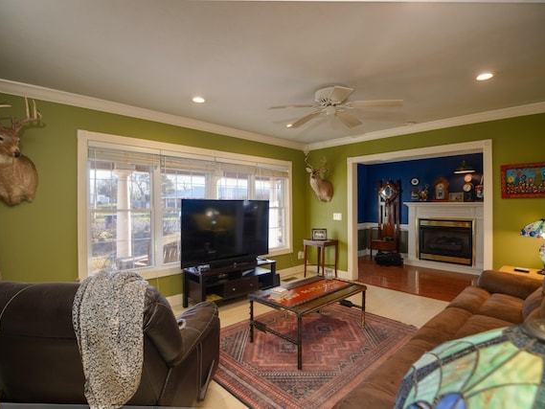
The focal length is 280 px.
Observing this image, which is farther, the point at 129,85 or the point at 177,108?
the point at 177,108

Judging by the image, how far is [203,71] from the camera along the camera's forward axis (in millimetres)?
2606

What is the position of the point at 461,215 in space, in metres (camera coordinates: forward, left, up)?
(6.08, -4.06, -0.25)

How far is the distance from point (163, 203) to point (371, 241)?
5204 mm

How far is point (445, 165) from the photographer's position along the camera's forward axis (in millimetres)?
6424

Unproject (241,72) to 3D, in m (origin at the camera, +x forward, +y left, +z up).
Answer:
(2.63, 0.29, 1.23)

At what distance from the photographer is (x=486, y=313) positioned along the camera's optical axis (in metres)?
2.33

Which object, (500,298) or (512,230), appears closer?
(500,298)

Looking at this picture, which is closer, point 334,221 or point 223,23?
point 223,23

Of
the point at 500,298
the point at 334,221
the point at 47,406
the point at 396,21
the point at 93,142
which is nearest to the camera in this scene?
the point at 47,406

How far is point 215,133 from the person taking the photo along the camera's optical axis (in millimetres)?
4419

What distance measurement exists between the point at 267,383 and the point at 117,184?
284 cm

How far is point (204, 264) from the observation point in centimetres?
390

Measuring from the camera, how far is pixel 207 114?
3850 mm

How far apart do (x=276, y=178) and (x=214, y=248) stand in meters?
2.04

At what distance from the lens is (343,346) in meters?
2.80

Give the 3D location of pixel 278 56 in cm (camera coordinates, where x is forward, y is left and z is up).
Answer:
(235, -5, 123)

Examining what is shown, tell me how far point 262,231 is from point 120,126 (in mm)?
2471

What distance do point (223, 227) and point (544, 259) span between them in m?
3.86

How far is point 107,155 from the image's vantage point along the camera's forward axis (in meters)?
3.43

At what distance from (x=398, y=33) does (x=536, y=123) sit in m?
2.77

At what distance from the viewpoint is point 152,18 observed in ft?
6.14

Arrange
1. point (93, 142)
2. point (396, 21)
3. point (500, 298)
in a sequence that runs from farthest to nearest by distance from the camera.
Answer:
point (93, 142) → point (500, 298) → point (396, 21)
